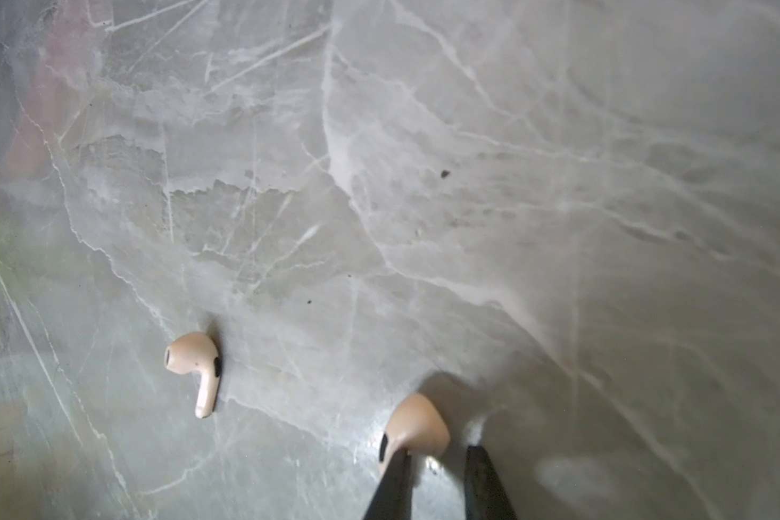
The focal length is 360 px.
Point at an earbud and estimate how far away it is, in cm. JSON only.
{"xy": [192, 354], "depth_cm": 13.8}
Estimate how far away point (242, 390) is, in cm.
14.0
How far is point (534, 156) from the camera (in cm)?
9.0
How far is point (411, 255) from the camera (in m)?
0.106
